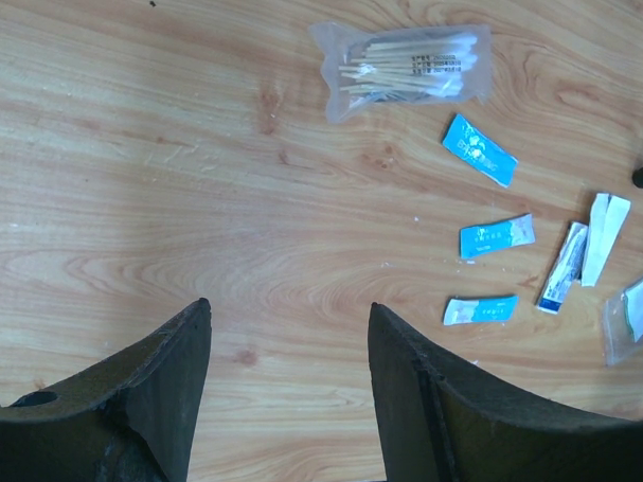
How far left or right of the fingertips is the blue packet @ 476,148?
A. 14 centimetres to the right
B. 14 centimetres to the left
A. 14 centimetres to the right
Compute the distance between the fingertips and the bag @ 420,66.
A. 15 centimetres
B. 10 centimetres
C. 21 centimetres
C. 21 centimetres
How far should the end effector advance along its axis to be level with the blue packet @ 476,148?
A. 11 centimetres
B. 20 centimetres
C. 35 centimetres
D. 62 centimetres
B. 20 centimetres
